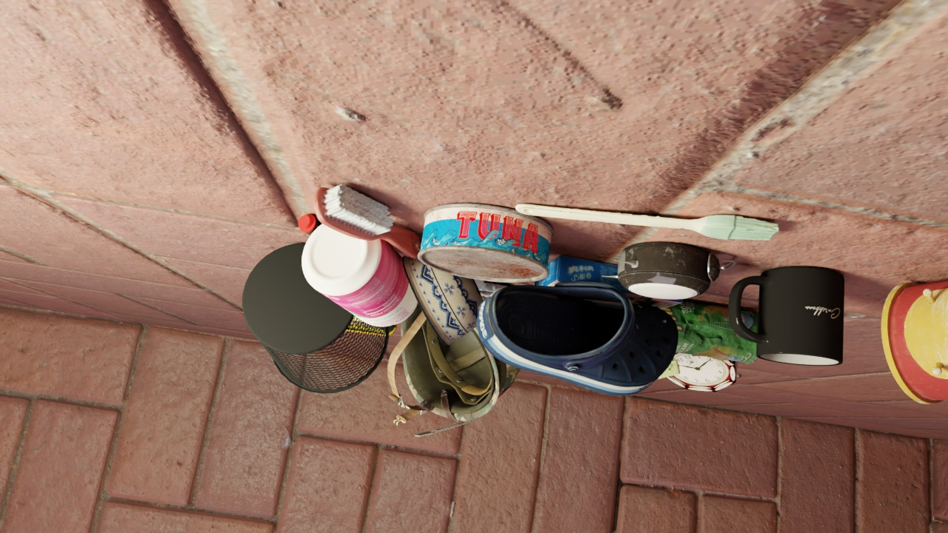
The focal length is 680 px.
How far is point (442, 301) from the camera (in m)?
0.745
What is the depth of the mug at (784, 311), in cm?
68.7
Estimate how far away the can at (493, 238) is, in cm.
67.2
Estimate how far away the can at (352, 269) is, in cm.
77.0
